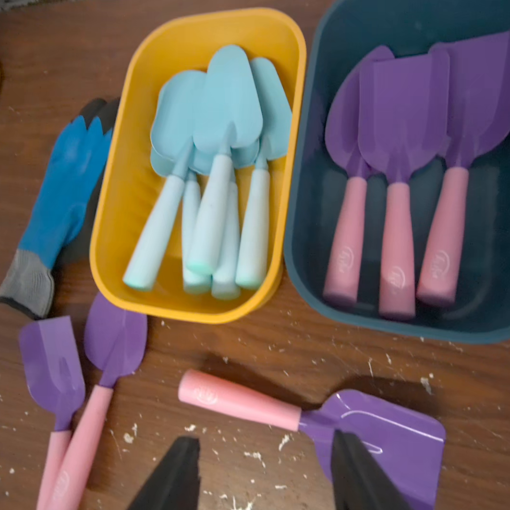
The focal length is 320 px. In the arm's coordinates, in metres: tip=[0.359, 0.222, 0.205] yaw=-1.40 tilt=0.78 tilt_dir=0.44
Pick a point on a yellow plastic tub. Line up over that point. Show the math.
Yellow plastic tub: pixel (179, 47)
Spot straight below the gripper: (313, 402)
Error right in the image ≈ -0.103 m
Error up in the image ≈ 0.294 m
Image right, in the arm's axes = (cos(yaw), sin(yaw)) = (cos(-1.40), sin(-1.40)) = (0.170, -0.985)
Image up, in the arm's axes = (-sin(yaw), cos(yaw)) = (0.985, 0.170)
Move = error right * image right + error up * image up = -0.103 * (0.170, -0.985) + 0.294 * (0.985, 0.170) = (0.272, 0.151) m
New position = tip + move = (0.359, 0.222) + (0.272, 0.151) = (0.631, 0.373) m
Distance to move = sqrt(0.272^2 + 0.151^2) = 0.311 m
Lined up before moving (within 0.02 m)? 0.311 >= 0.02, so no
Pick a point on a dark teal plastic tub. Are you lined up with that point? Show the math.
Dark teal plastic tub: pixel (404, 15)
Spot straight below the gripper: (313, 402)
Error right in the image ≈ 0.090 m
Error up in the image ≈ 0.277 m
Image right, in the arm's axes = (cos(yaw), sin(yaw)) = (cos(-1.40), sin(-1.40)) = (0.170, -0.985)
Image up, in the arm's axes = (-sin(yaw), cos(yaw)) = (0.985, 0.170)
Move = error right * image right + error up * image up = 0.090 * (0.170, -0.985) + 0.277 * (0.985, 0.170) = (0.288, -0.042) m
New position = tip + move = (0.359, 0.222) + (0.288, -0.042) = (0.647, 0.180) m
Distance to move = sqrt(0.288^2 + (-0.042)^2) = 0.291 m
Lined up (within 0.02 m)? 0.291 >= 0.02, so no
